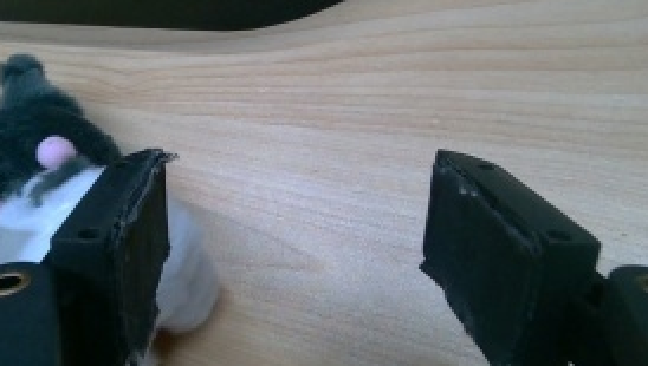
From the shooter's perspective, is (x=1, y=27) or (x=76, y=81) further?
(x=1, y=27)

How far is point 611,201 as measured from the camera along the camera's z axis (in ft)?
0.48

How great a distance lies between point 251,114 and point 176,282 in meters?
0.08

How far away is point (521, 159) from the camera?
15.8 centimetres

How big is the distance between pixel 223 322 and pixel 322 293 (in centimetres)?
2.9

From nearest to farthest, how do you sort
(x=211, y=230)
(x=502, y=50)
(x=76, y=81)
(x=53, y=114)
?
(x=53, y=114)
(x=211, y=230)
(x=502, y=50)
(x=76, y=81)

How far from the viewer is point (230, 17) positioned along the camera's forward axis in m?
0.21

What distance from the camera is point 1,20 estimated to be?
10.29 inches

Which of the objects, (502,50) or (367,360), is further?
(502,50)

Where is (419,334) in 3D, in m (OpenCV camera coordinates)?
(0.024, 0.038, 0.135)

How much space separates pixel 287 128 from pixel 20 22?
183 millimetres

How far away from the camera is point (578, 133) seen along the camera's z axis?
0.16m

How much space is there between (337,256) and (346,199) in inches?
0.76

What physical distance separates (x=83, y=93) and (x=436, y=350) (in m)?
0.17

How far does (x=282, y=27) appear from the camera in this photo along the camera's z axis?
0.21 meters

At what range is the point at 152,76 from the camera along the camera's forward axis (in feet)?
0.69

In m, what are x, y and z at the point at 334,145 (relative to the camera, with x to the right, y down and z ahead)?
(0.003, -0.013, 0.173)

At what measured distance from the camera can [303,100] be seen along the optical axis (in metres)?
0.19

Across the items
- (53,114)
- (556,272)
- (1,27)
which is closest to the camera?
(556,272)

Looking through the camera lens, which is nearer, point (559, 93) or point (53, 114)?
point (53, 114)

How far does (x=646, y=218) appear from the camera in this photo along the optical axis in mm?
143

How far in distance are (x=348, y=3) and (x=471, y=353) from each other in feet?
0.47

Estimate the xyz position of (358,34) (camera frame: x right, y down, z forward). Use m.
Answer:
(0.013, -0.058, 0.201)
